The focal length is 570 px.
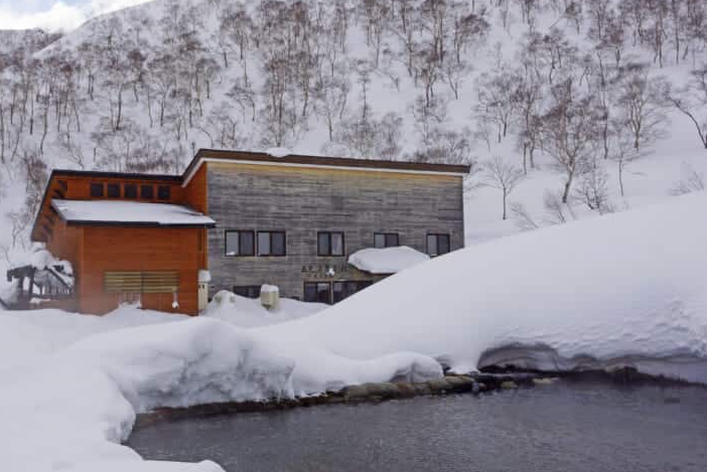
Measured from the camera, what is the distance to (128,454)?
729 cm

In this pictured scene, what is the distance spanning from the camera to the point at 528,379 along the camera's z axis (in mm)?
15121

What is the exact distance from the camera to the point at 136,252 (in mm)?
21564

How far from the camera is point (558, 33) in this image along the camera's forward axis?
73.0 meters

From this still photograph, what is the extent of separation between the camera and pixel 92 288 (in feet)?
68.0

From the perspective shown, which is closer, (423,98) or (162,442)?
(162,442)

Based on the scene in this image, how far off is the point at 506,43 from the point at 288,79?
96.7 ft

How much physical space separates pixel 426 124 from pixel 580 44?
25797 mm

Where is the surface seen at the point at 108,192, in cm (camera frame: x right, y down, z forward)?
(-1078, -191, 2430)

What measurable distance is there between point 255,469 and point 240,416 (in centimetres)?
357

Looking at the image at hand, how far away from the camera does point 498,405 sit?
42.0 ft

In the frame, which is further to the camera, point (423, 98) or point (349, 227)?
point (423, 98)

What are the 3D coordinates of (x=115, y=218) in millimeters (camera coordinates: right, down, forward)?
(-8935, -648, 20784)

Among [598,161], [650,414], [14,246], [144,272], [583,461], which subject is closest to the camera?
[583,461]

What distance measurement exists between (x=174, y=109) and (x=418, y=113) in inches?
1121

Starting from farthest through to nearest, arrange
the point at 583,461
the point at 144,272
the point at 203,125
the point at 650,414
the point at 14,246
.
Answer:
the point at 203,125 > the point at 14,246 > the point at 144,272 > the point at 650,414 > the point at 583,461

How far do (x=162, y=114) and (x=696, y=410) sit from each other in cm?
6238

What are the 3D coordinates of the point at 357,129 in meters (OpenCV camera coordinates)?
(0.32, -11.28, 59.69)

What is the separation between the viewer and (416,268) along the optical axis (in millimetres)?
19677

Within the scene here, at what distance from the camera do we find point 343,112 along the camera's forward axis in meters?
65.9

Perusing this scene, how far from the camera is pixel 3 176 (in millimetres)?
52855

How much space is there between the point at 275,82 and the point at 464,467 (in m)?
65.7

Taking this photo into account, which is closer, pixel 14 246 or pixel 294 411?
pixel 294 411
